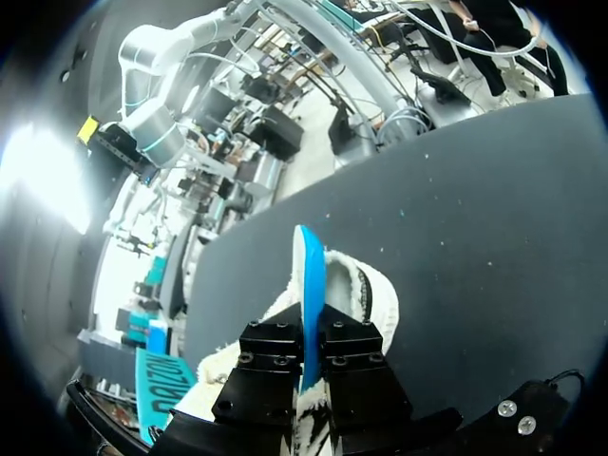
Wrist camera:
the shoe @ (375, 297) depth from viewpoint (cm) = 11.8
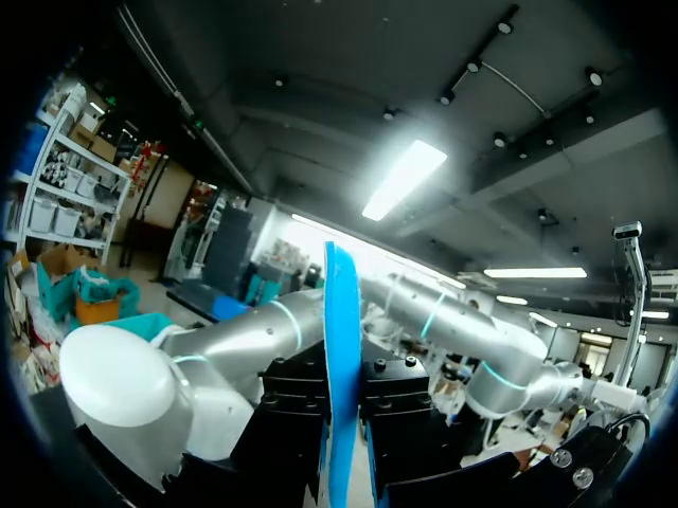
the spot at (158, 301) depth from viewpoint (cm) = 266.6
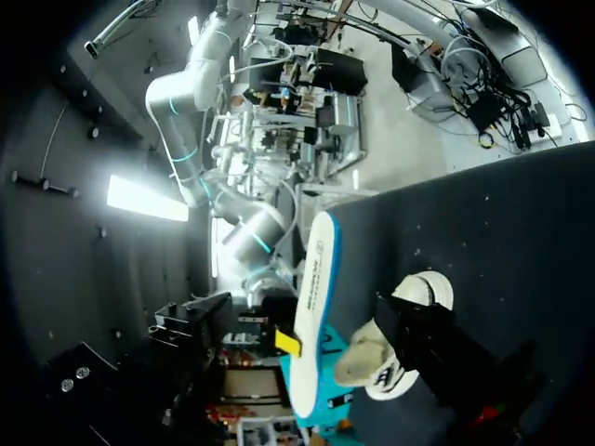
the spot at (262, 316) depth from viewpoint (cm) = 26.9
